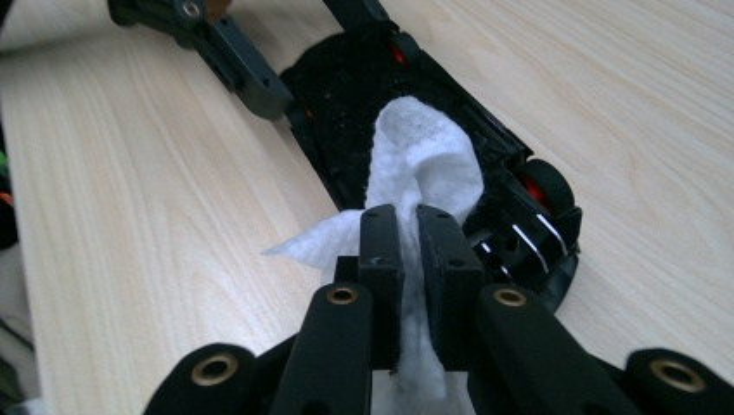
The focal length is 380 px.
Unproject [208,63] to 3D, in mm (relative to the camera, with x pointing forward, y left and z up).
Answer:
(147, 62, 57)

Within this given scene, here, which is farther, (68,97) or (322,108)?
(68,97)

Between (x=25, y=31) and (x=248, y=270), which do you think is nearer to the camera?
(x=248, y=270)

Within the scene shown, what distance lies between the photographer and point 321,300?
6.7 centimetres

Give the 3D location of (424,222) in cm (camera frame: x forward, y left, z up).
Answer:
(8.6, -1.3, -0.3)

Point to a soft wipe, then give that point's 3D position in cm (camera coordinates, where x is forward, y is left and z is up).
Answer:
[424,159], at (9.3, -1.4, 1.2)

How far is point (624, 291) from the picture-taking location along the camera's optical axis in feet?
0.445

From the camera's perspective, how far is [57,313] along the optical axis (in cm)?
15.8

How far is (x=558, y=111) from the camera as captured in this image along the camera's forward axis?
0.181 metres

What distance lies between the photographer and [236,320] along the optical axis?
14.8 cm

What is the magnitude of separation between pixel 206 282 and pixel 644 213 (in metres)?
0.181

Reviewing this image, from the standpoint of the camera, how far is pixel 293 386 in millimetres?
49

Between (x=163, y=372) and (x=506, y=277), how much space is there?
0.129 metres

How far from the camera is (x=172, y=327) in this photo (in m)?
0.149

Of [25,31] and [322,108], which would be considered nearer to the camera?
[322,108]

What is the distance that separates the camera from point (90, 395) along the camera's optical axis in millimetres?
140

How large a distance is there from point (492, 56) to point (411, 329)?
177mm

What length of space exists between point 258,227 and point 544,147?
0.134 meters
